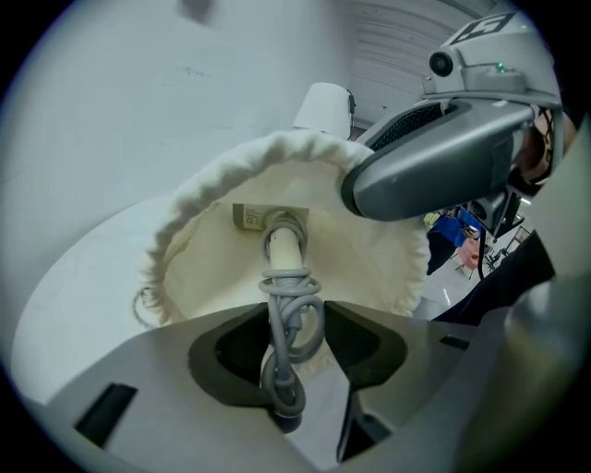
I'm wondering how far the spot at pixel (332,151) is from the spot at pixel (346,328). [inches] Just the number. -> 3.5
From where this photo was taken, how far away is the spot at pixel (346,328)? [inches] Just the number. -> 2.7
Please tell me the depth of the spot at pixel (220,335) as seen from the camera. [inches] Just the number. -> 1.9
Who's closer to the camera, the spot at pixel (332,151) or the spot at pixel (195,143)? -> spot at pixel (332,151)
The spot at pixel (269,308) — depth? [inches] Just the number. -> 3.5
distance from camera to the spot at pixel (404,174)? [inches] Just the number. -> 1.4
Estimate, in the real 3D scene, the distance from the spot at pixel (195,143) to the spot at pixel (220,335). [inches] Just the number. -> 18.1
